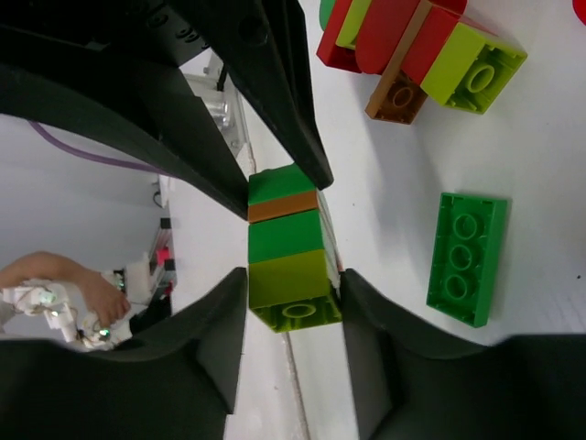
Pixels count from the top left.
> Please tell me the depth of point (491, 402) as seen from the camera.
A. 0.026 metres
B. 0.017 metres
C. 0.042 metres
C
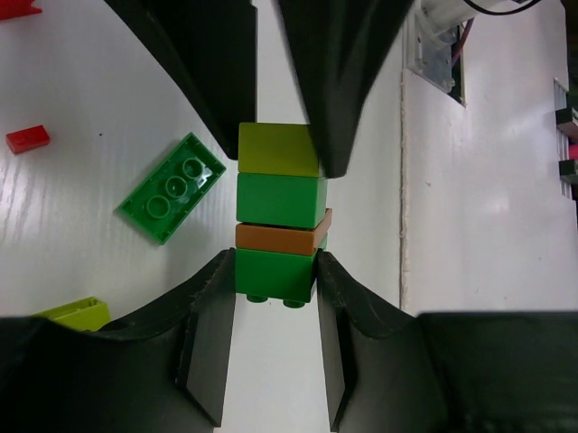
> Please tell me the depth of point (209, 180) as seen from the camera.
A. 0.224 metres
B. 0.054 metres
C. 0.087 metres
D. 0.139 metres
A
